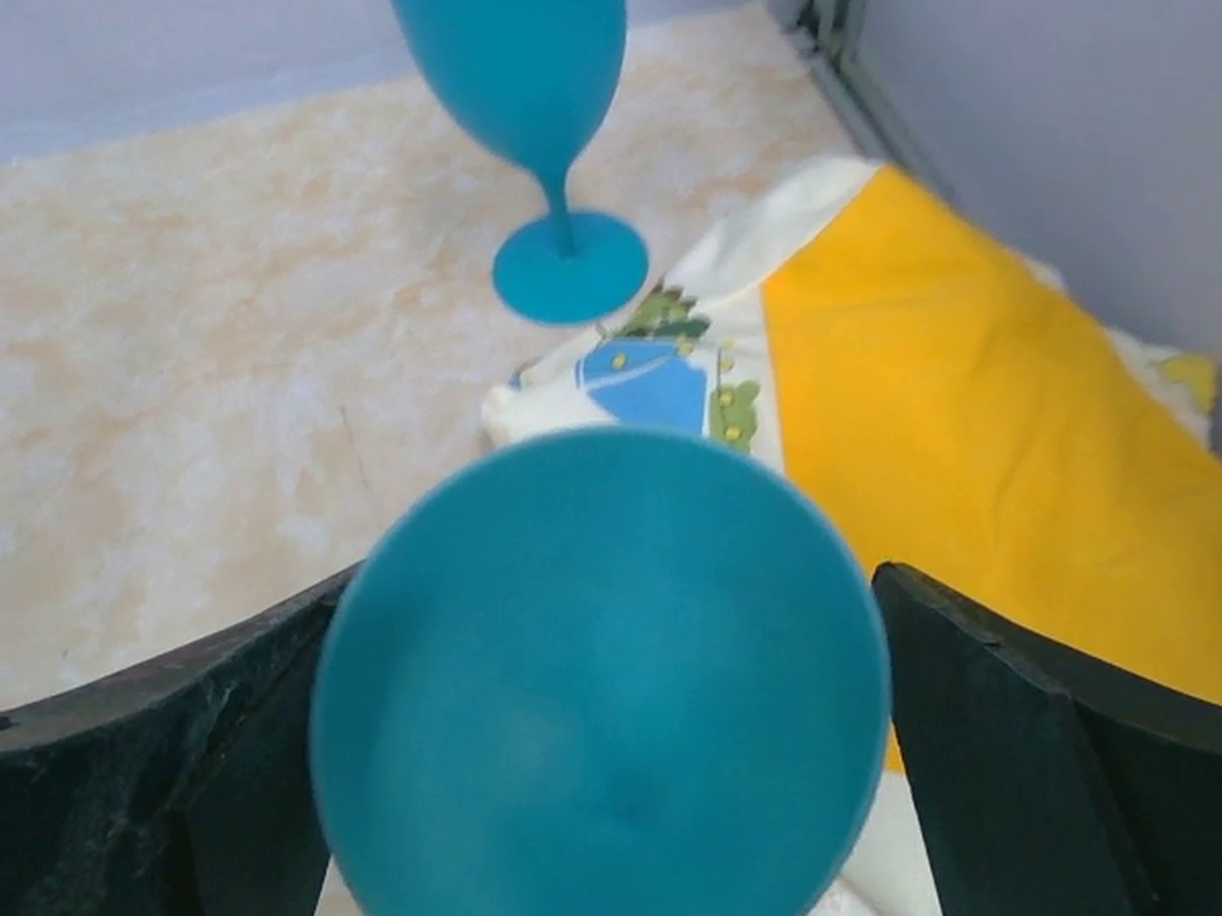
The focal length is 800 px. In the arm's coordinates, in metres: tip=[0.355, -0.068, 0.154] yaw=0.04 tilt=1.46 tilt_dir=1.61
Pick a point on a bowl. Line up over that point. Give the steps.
Bowl: at (600, 721)
Spot straight below the gripper: (632, 582)
Error right in the image ≈ -0.004 m
Error up in the image ≈ -0.029 m
Image right, in the arm's axes = (cos(yaw), sin(yaw)) = (cos(0.04), sin(0.04)) = (0.999, 0.040)
Image up, in the arm's axes = (-sin(yaw), cos(yaw)) = (-0.040, 0.999)
Move = error right · image right + error up · image up = -0.004 · (0.999, 0.040) + (-0.029) · (-0.040, 0.999) = (-0.003, -0.029) m
New position = tip + move = (0.355, -0.068) + (-0.003, -0.029) = (0.352, -0.097) m
Distance to move = √((-0.003)² + (-0.029)²) = 0.029 m
Lined up to begin with (within 0.02 m)? 0.029 ≥ 0.02, so no
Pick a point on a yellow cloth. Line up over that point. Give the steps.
Yellow cloth: at (972, 435)
Spot straight below the gripper: (632, 582)
Error right in the image ≈ 0.109 m
Error up in the image ≈ 0.097 m
Image right, in the arm's axes = (cos(yaw), sin(yaw)) = (cos(0.04), sin(0.04)) = (0.999, 0.040)
Image up, in the arm's axes = (-sin(yaw), cos(yaw)) = (-0.040, 0.999)
Move = error right · image right + error up · image up = 0.109 · (0.999, 0.040) + 0.097 · (-0.040, 0.999) = (0.105, 0.101) m
New position = tip + move = (0.355, -0.068) + (0.105, 0.101) = (0.460, 0.033) m
Distance to move = √(0.105² + 0.101²) = 0.146 m
Lined up to begin with (within 0.02 m)? 0.146 ≥ 0.02, so no
